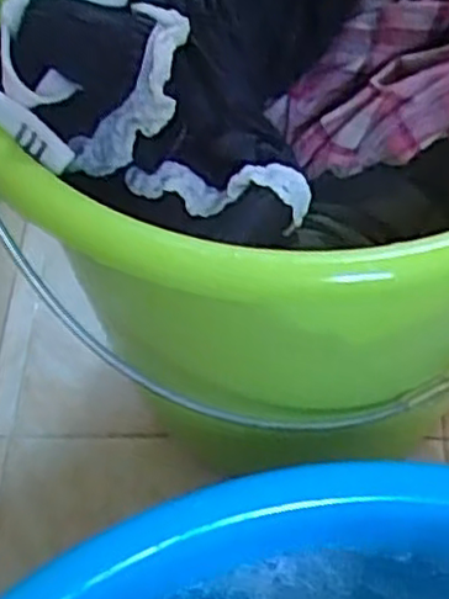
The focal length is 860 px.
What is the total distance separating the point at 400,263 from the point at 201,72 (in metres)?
0.114

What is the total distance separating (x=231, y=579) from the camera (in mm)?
406

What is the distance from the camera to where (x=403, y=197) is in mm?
387

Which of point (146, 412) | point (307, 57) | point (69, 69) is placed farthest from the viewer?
point (146, 412)

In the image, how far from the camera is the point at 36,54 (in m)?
0.337

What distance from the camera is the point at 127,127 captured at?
355mm

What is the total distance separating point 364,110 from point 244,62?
5.4 cm

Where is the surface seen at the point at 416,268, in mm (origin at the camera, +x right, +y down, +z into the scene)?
(69, -11, 303)

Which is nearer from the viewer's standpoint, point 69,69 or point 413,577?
point 69,69

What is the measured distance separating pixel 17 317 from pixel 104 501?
0.474 ft

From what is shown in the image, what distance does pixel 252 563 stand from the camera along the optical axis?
40.7 cm

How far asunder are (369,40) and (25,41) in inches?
5.98

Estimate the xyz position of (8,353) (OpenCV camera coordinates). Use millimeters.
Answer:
(-153, 38, 626)

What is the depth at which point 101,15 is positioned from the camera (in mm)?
329

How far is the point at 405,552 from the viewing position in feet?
1.327

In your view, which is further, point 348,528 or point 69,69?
point 348,528

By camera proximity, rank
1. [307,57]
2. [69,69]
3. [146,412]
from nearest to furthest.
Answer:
[69,69] < [307,57] < [146,412]

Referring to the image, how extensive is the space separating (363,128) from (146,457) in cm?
31.8

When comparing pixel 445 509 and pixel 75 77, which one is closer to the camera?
pixel 75 77

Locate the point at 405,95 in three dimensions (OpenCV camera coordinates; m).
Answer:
(0.075, -0.084, 0.351)

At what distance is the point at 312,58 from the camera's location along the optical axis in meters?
0.389

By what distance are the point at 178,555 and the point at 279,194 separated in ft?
0.589

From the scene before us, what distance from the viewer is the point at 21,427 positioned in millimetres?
614
